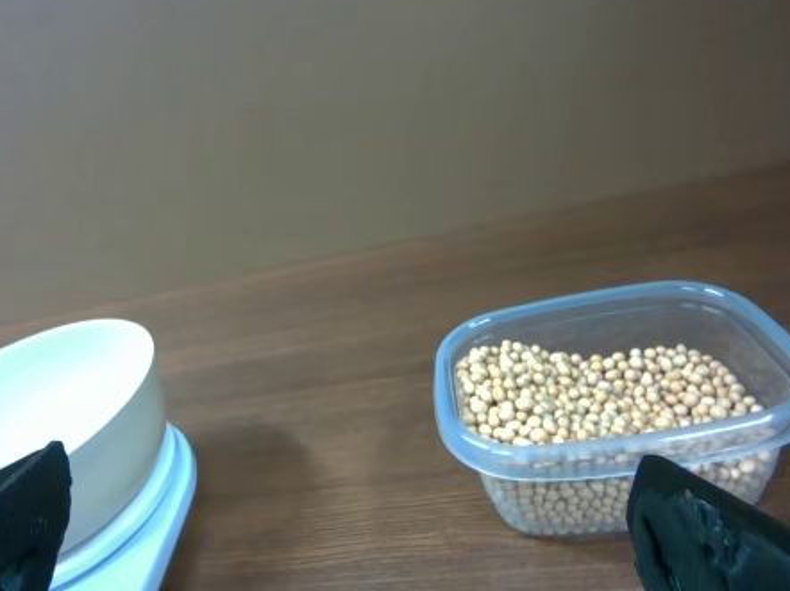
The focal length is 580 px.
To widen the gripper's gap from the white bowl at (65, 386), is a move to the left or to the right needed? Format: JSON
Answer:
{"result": "right"}
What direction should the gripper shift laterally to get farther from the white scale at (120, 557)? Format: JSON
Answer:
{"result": "right"}
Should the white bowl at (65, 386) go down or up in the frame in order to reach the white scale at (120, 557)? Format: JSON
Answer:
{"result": "down"}
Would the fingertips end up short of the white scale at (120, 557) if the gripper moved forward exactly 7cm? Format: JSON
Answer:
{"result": true}
